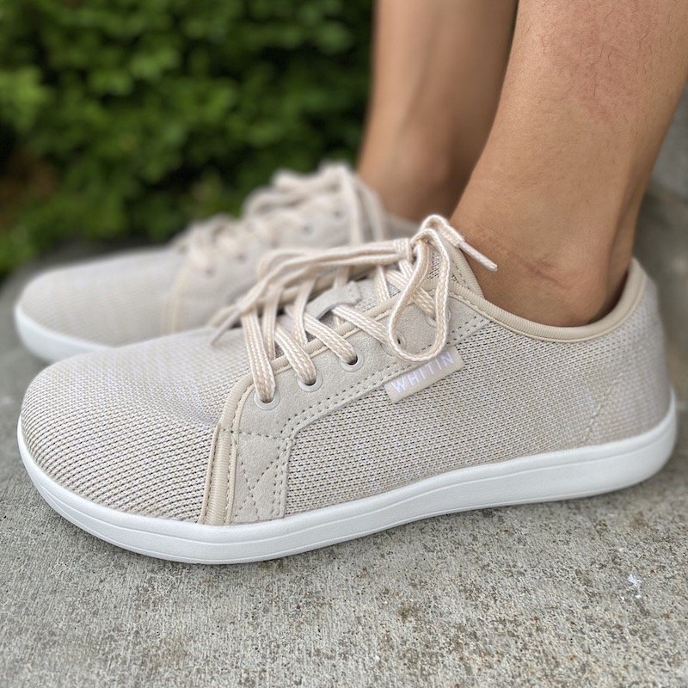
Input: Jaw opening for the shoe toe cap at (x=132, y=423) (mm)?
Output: Approximately 79 mm
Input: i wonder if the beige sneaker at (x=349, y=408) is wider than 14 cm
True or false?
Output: False
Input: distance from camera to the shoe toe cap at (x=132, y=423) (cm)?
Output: Approximately 41.9 cm
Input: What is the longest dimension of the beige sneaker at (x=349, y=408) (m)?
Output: Approximately 0.258 m
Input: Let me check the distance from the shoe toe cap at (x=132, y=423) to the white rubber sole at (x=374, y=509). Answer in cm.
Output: Approximately 10.2 cm
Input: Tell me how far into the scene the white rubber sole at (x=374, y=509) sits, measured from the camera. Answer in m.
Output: Approximately 0.431 m
